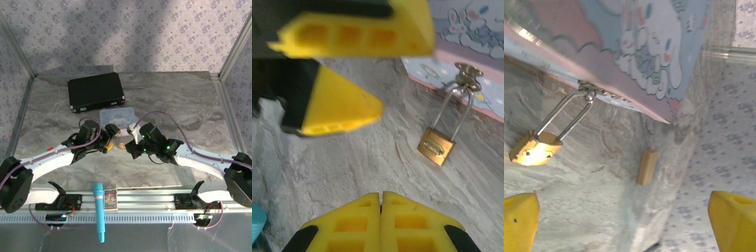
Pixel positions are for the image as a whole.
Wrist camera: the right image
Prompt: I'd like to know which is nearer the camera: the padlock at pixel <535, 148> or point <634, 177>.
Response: padlock at pixel <535, 148>

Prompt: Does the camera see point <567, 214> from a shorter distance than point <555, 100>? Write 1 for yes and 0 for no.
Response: 0

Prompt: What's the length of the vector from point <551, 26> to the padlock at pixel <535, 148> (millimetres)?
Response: 100

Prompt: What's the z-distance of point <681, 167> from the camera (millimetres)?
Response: 604

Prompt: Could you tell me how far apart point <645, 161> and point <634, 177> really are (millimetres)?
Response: 34

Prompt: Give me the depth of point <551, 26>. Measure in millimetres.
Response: 63

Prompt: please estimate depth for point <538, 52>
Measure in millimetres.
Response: 69

